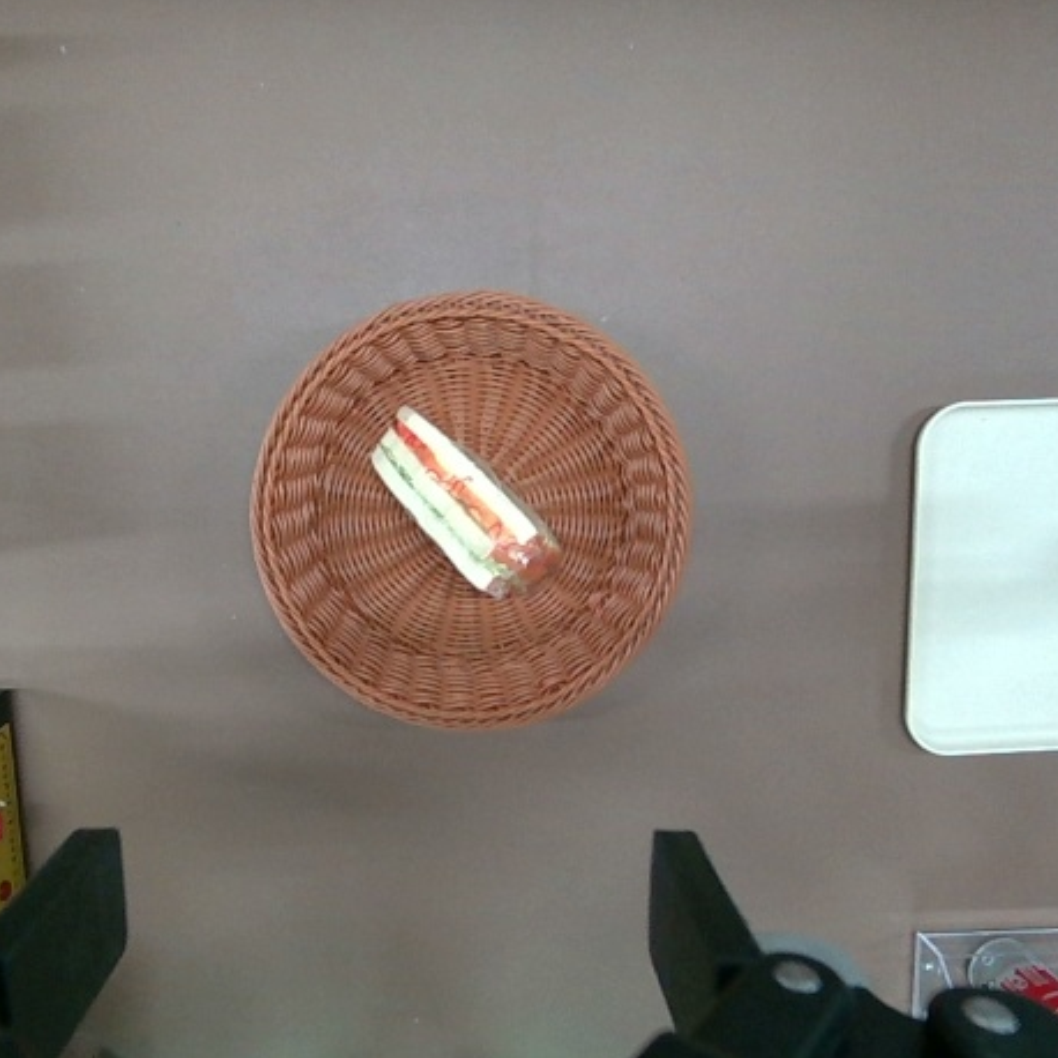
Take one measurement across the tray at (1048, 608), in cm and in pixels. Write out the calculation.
Actual span ≈ 25.4 cm
Endpoints: (1048, 400), (1048, 749)
Span in pixels = 749 - 400 = 349 px
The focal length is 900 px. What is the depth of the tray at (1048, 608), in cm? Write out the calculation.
Distance from the camera = focal length × actual span / span in pixels = 900 × 25.4 / 349 = 65.5 cm
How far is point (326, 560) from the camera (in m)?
0.604
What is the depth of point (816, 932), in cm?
70.7
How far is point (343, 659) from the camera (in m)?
0.587
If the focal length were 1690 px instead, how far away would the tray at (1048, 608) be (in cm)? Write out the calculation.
Distance from the camera = focal length × actual span / span in pixels = 1690 × 25.4 / 349 = 123.0 cm
